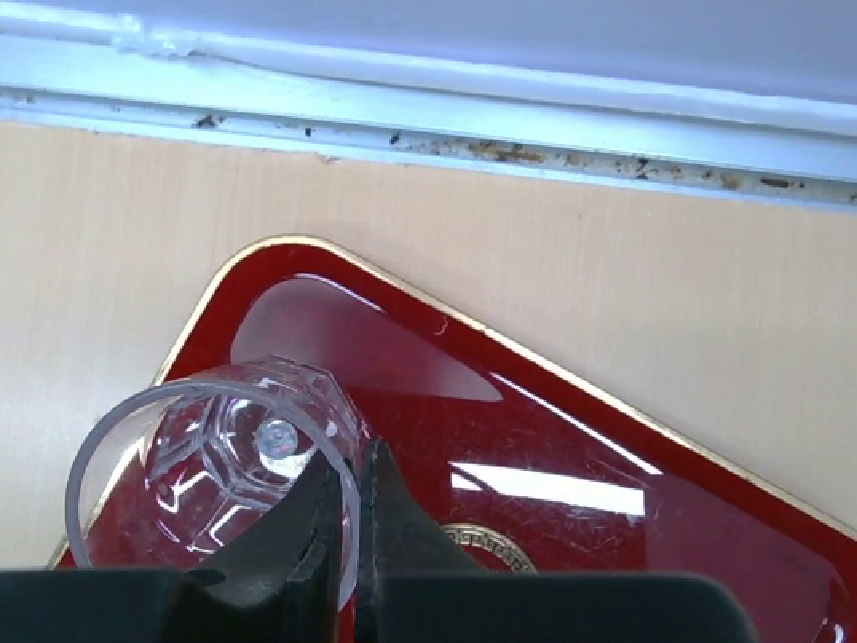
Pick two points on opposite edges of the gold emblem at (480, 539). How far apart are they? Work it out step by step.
Physical span ≈ 3.0 cm
Edge pixels: (449, 524), (533, 566)
Apparent span = sqrt((533 - 449)^2 + (566 - 524)^2) = 94 px
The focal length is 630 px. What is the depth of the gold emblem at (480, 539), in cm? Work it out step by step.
Distance from the camera = focal length * physical span / apparent span = 630 * 3.0 / 94 = 20.1 cm
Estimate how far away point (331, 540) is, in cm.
8.9
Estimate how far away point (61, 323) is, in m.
0.22
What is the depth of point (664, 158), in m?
0.23
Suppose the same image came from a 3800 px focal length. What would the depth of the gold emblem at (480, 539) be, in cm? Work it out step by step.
Distance from the camera = focal length * physical span / apparent span = 3800 * 3.0 / 94 = 121.3 cm
